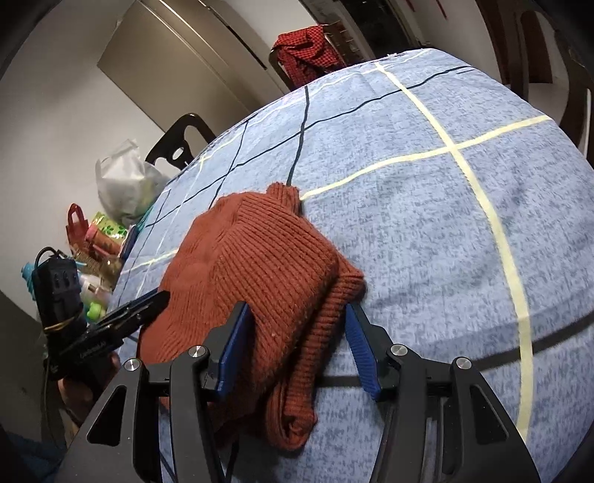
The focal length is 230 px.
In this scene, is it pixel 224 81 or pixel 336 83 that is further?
pixel 224 81

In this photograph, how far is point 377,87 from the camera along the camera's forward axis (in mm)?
262

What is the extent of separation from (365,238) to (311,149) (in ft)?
0.528

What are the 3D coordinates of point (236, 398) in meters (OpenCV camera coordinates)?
(-0.029, 0.072, 0.092)

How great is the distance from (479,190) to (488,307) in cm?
7.9

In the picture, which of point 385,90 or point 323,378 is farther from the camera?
point 385,90

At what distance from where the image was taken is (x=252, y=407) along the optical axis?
9.3 cm

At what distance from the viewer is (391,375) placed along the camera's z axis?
6.6 centimetres

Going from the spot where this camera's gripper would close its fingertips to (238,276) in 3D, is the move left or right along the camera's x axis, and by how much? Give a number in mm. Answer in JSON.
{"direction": "left", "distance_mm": 36}

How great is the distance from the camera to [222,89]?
2.989 feet

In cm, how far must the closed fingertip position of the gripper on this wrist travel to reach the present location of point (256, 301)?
2.5

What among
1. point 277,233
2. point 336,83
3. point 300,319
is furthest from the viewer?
point 336,83

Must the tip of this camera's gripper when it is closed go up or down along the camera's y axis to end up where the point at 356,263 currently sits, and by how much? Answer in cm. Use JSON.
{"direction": "up", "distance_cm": 2.8}

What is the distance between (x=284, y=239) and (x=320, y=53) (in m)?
1.129

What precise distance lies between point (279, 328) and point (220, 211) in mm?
156

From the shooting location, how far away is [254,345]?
106 millimetres

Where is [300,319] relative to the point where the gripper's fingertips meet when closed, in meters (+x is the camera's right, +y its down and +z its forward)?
(0.001, -0.002, -0.021)

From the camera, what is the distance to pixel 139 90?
871mm

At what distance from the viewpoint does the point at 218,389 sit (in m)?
0.063

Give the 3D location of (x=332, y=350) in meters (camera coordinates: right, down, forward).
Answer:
(0.021, 0.056, 0.117)

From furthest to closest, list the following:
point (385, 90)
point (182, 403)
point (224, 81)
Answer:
point (224, 81) > point (385, 90) > point (182, 403)

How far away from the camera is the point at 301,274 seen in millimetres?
120

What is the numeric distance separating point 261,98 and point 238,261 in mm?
1183

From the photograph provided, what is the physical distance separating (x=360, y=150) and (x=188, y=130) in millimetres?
929

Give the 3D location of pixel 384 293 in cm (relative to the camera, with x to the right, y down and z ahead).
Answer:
(4.9, 2.4, 11.8)

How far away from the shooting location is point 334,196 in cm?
18.4

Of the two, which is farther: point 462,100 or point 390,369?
point 462,100
